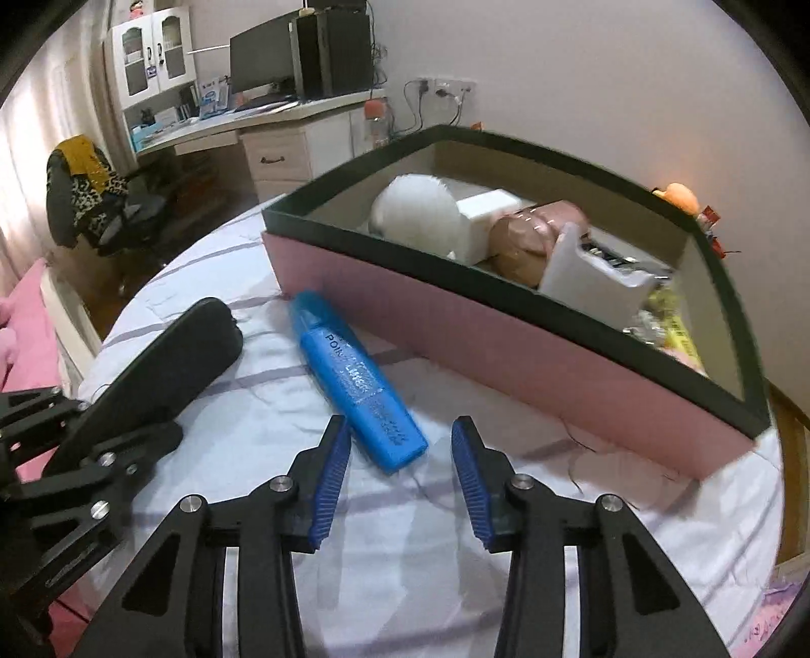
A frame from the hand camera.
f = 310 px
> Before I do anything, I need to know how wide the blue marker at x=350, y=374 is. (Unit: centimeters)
About 2.6 cm
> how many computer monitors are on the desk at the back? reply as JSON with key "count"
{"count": 1}
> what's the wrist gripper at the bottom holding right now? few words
Nothing, jaws are open
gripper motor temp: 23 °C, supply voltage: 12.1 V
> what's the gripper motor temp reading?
The gripper motor temperature is 23 °C.
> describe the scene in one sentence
A black gripper is open over a table with a white striped cloth, facing a blue marker and an open box of assorted items, with a desk and chair in the background.
